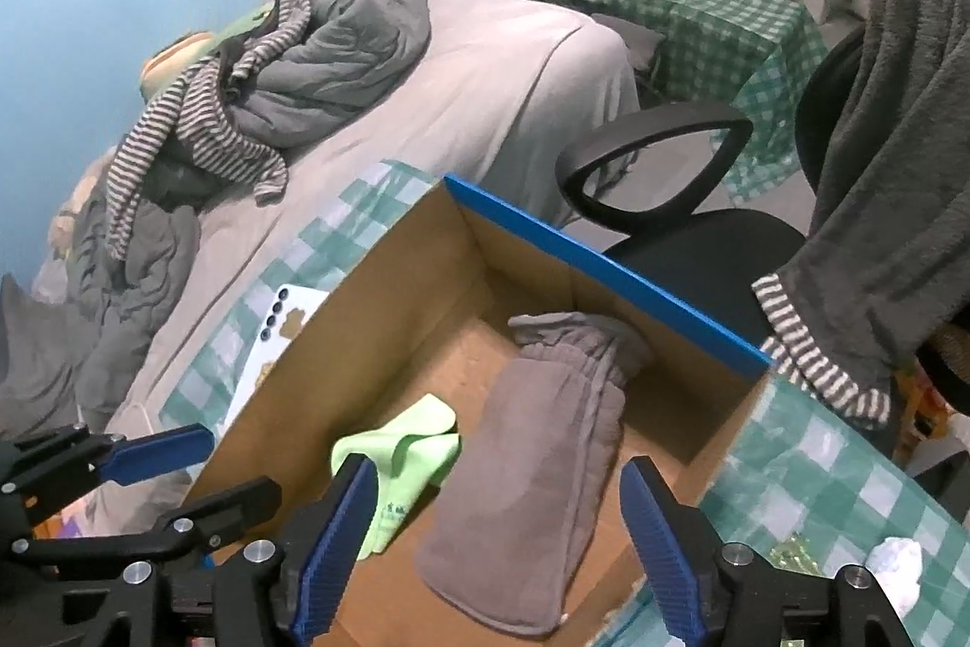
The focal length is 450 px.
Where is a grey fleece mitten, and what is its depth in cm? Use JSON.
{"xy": [516, 504], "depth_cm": 25.2}
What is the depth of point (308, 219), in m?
0.809
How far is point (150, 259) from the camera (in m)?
0.797
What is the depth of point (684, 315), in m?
0.206
